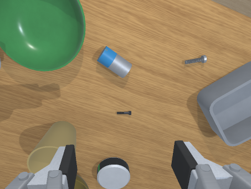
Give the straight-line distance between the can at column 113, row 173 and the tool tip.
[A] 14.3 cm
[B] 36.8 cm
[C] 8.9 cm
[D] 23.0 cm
B

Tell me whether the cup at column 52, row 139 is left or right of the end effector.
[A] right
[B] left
B

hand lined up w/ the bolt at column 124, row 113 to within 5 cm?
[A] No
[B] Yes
A

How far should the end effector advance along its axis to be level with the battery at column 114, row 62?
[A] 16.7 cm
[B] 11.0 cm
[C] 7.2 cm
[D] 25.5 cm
D

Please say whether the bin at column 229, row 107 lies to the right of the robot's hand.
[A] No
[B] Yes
B

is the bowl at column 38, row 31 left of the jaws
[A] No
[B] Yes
B

